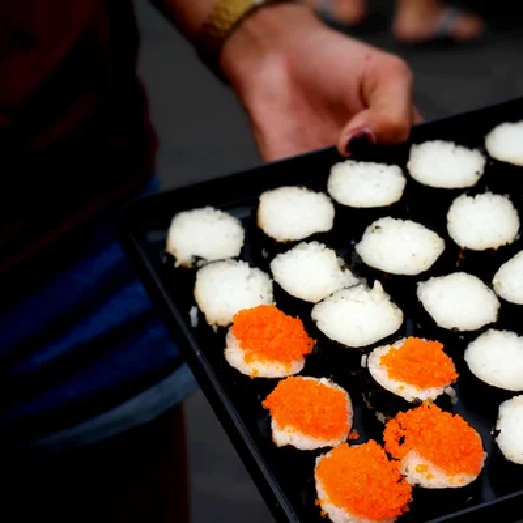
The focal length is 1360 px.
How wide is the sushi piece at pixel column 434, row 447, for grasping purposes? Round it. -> 0.04m.
